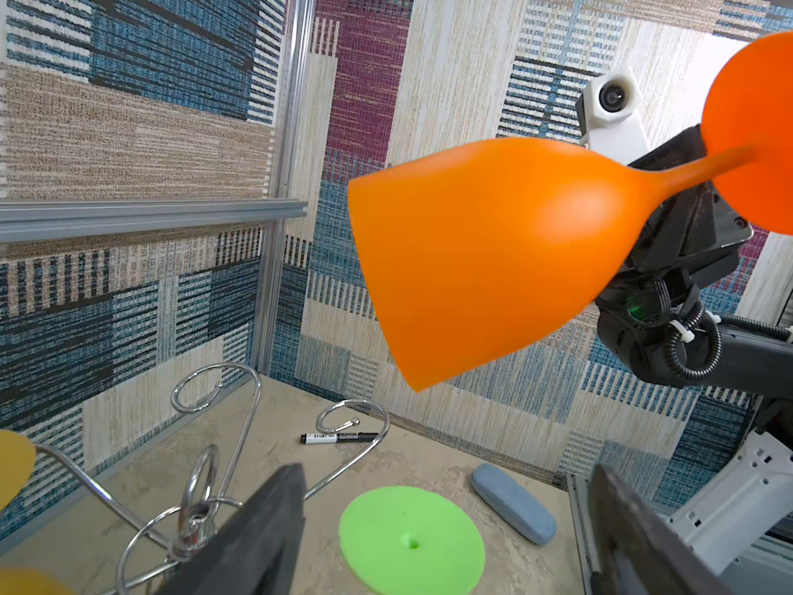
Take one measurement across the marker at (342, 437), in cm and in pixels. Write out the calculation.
True span ≈ 13.9 cm
Edges: (300, 439), (377, 436)
Span in pixels = √((377 - 300)² + (439 - 436)²) = 77 px
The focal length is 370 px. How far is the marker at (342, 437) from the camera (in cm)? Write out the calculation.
Depth = focal length × true span / span in pixels = 370 × 13.9 / 77 = 66.8 cm
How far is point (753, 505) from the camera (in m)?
0.419
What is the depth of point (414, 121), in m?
0.705
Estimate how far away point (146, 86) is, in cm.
47.3
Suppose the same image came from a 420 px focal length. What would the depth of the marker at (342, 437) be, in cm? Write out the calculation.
Depth = focal length × true span / span in pixels = 420 × 13.9 / 77 = 75.8 cm
